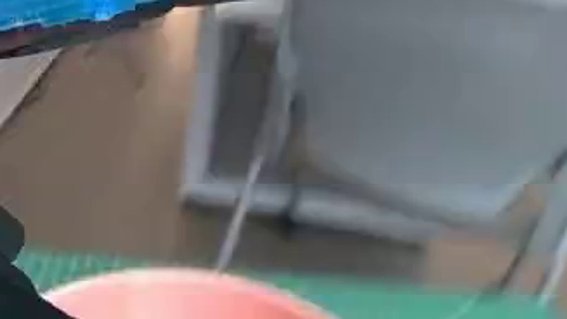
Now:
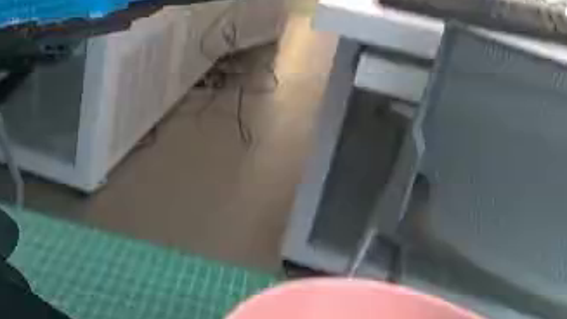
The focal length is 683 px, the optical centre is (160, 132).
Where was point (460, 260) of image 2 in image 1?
[342, 179]
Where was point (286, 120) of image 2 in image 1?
[177, 53]
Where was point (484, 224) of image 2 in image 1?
[360, 140]
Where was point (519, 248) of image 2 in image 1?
[396, 160]
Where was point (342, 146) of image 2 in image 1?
[222, 76]
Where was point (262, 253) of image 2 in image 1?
[161, 195]
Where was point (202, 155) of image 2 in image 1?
[92, 101]
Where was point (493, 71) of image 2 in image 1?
out of view
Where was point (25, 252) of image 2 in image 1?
out of view
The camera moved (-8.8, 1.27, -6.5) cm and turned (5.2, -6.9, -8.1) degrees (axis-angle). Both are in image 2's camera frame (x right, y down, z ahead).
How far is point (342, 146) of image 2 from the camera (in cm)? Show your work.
Match in image 1: (222, 76)
Lens distortion: small
Without the rotation = (222, 76) rotated by (-5.2, 6.9, 8.1) degrees = (309, 153)
Disparity in x = 309 - 342 = -33 px
Pixels from centre = 309 - 160 = 149 px
Depth = (focal length * move right - pixels from centre * move ahead) / disparity = (683 * (-8.8) - 149 * (-6.5)) / (-33) = (-6010.4 - (-968.5)) / (-33) = -5041.9 / (-33) = 152.8 cm
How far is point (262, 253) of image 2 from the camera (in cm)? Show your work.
Match in image 1: (161, 195)
Lens distortion: small
Without the rotation = (161, 195) rotated by (-5.2, 6.9, 8.1) degrees = (230, 264)
Disparity in x = 230 - 262 = -32 px
Pixels from centre = 230 - 160 = 70 px
Depth = (focal length * move right - pixels from centre * move ahead) / disparity = (683 * (-8.8) - 70 * (-6.5)) / (-32) = (-6010.4 - (-455)) / (-32) = -5555.4 / (-32) = 173.6 cm
